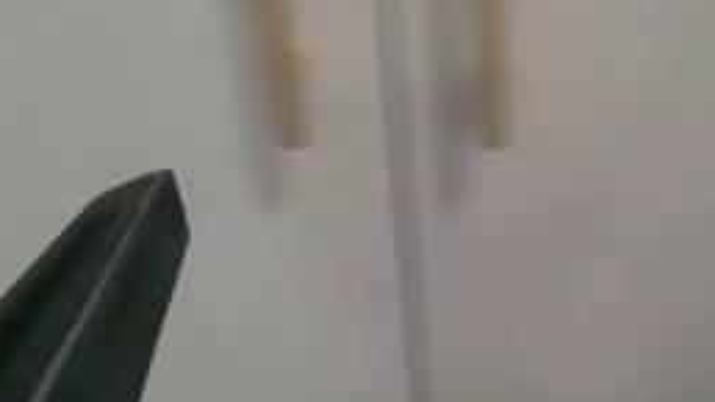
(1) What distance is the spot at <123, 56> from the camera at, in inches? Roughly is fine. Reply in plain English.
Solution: The spot at <123, 56> has a depth from the camera of 15 inches.
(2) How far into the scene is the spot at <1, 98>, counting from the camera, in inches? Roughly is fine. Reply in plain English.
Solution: Measured from the camera, the spot at <1, 98> is 16 inches away.
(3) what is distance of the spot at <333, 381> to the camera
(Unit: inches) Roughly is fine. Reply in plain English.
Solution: The camera sees the spot at <333, 381> at a depth of 19 inches.
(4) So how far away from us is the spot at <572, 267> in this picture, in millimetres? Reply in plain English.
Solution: From the viewpoint of this photo, the spot at <572, 267> is 422 millimetres away.
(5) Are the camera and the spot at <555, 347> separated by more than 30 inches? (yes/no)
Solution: No.
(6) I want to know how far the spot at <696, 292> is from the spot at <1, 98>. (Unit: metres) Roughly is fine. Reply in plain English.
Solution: Measured point to point, the spot at <696, 292> and the spot at <1, 98> are 0.33 metres apart.
